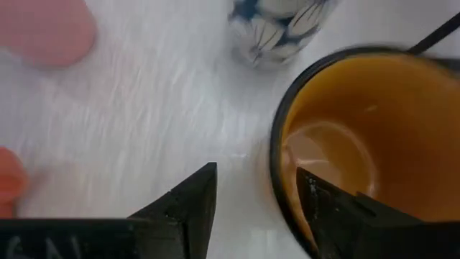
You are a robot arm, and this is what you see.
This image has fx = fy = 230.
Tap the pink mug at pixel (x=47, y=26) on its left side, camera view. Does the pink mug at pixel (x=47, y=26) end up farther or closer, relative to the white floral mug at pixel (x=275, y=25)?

closer

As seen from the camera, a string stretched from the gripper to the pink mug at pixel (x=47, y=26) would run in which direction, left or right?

left

